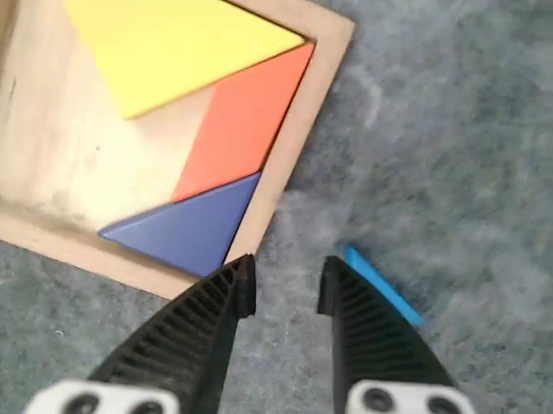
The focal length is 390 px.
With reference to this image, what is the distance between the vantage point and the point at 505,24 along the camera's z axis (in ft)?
0.459

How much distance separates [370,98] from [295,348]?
11.1 cm

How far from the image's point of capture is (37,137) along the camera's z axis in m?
0.147

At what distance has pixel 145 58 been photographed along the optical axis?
13.3cm

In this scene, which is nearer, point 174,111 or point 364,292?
point 364,292

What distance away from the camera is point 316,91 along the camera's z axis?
138mm

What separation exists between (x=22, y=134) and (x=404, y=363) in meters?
0.151

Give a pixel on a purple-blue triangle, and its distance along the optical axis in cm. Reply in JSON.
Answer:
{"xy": [186, 228], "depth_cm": 15.0}

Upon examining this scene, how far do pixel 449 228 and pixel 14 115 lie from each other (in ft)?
0.572

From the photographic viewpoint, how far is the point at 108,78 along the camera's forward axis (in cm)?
13.5

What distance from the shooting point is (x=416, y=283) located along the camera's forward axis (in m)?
0.167

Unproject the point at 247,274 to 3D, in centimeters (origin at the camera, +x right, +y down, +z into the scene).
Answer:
(-1.1, 2.0, 11.7)

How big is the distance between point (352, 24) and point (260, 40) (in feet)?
0.104

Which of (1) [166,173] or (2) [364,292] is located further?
(1) [166,173]

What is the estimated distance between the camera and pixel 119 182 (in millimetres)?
151

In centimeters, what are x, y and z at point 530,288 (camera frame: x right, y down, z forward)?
(10.5, 3.5, 16.8)

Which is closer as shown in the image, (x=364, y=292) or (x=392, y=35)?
(x=364, y=292)

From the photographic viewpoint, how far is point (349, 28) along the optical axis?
132mm
